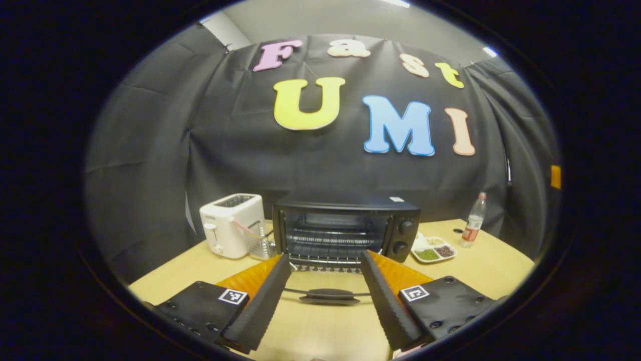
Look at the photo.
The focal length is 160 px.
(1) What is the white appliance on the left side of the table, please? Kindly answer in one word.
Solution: Toaster
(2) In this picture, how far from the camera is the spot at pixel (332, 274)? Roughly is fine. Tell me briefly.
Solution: About 364 mm.
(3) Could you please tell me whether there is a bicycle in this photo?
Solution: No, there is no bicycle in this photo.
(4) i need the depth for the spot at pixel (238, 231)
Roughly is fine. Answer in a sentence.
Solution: That's 393 mm.
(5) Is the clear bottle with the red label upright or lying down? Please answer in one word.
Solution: Upright
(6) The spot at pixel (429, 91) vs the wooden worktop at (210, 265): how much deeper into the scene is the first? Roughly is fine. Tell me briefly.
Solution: About 256 mm.
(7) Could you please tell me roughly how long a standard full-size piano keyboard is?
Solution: About 1.2 metres
